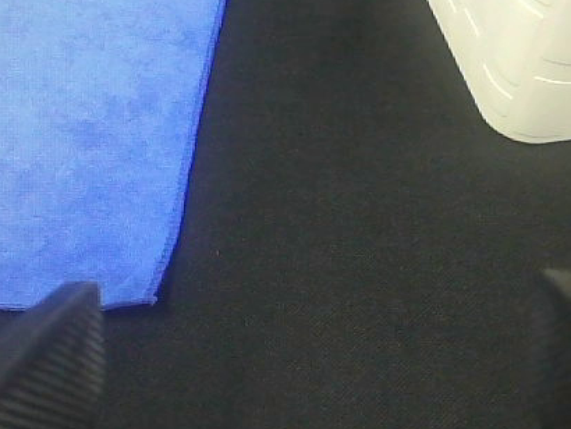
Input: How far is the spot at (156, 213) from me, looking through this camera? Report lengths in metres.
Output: Approximately 0.401 metres
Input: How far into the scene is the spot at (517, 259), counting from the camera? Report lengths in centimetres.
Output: Approximately 38.4 centimetres
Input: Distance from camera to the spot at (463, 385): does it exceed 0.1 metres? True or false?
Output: True
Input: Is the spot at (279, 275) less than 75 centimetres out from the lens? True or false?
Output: True
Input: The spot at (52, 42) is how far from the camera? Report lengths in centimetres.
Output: Approximately 47.0 centimetres
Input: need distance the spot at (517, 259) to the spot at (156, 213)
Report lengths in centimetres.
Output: Approximately 20.3 centimetres
